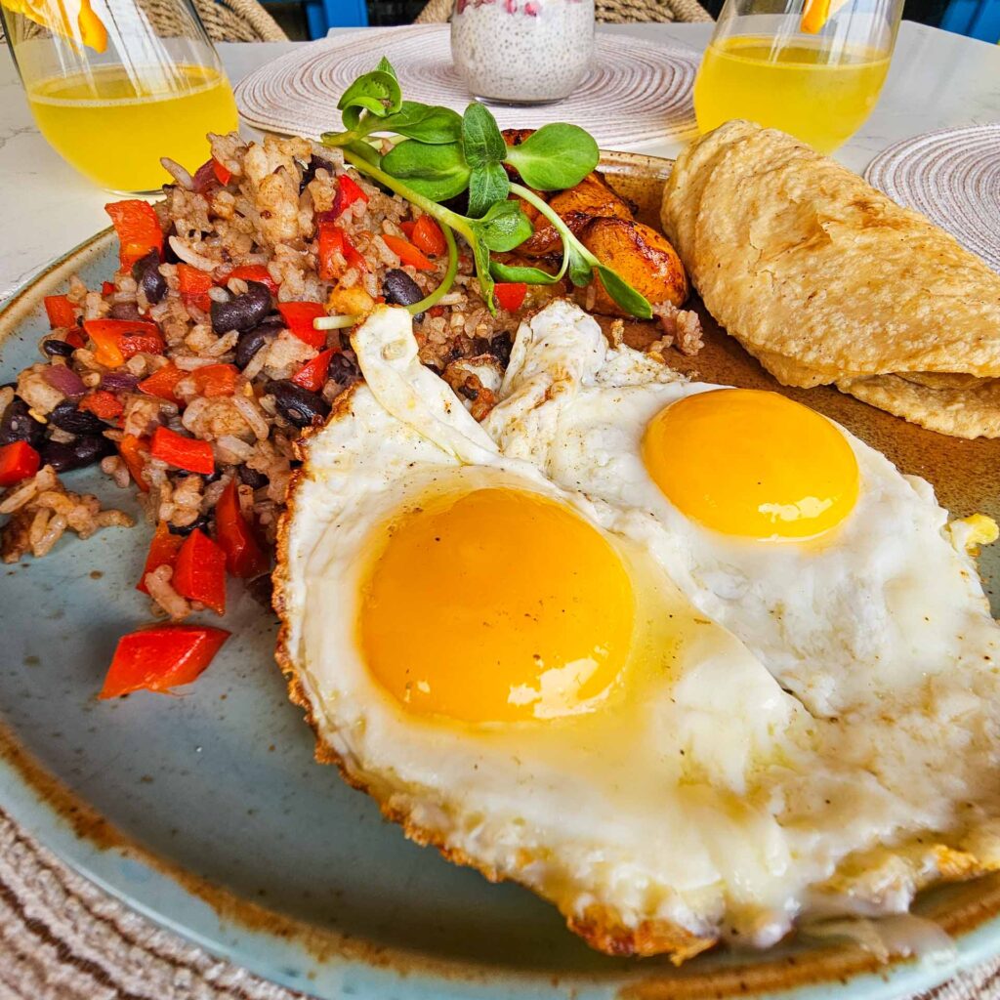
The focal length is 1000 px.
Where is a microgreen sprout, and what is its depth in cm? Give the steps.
Position in the image: (480, 172)
Edge pixels: (339, 103), (651, 310)
Size in the image = sqrt((651 - 339)^2 + (310 - 103)^2) = 374 px
Real size: about 8.0 cm
Distance from the camera = focal length * real size / size in the image = 1000 * 8.0 / 374 = 21.4 cm
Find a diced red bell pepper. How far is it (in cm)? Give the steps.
Position in the image: (161, 658)
Edge pixels: (104, 679), (229, 633)
Size in the image = sqrt((229 - 104)^2 + (679 - 633)^2) = 133 px
Real size: about 2.0 cm
Distance from the camera = focal length * real size / size in the image = 1000 * 2.0 / 133 = 15.0 cm
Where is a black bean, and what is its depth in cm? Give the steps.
Position in the image: (75, 452)
Edge pixels: (42, 457), (114, 446)
Size in the image = sqrt((114 - 42)^2 + (457 - 446)^2) = 73 px
Real size: about 1.3 cm
Distance from the camera = focal length * real size / size in the image = 1000 * 1.3 / 73 = 17.8 cm
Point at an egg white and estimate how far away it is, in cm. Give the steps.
Position in the image: (544, 779)
Edge pixels: (309, 439), (754, 919)
Size in the image = sqrt((754 - 309)^2 + (919 - 439)^2) = 655 px
Real size: about 9.0 cm
Distance from the camera = focal length * real size / size in the image = 1000 * 9.0 / 655 = 13.7 cm
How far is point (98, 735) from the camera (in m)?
0.144
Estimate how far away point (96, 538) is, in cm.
17.3
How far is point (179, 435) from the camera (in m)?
0.181
